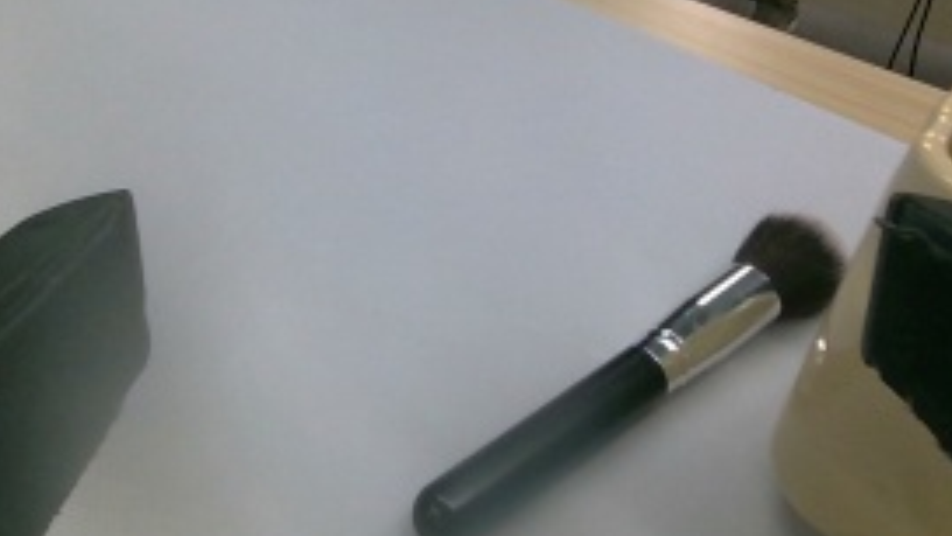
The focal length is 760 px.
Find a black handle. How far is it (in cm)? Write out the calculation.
Pixel: (565, 432)
Edges: (420, 533), (655, 368)
Span in pixels = sqrt((655 - 420)^2 + (533 - 368)^2) = 287 px
Physical span ≈ 7.8 cm
Distance = focal length * physical span / span in pixels = 760 * 7.8 / 287 = 20.7 cm
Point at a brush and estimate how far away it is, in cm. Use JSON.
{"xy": [778, 282], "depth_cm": 23.5}
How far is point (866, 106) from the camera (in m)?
0.379
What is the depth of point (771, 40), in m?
0.439
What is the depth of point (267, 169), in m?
0.306
